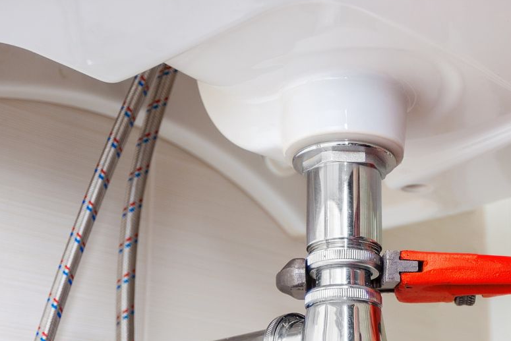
The camera depth at the red-handled pliers is 0.52 meters.
The knurled chrome nut at (344, 156) appears at a camera distance of 0.52 meters.
Measured from the camera, the closer of the braided hose with red stripe at (48, 334) and the spot at pixel (260, 239) is the braided hose with red stripe at (48, 334).
The distance of the braided hose with red stripe at (48, 334) from the red-handled pliers at (494, 276) is about 0.23 meters.
The depth of the spot at pixel (481, 134) is 0.57 meters.
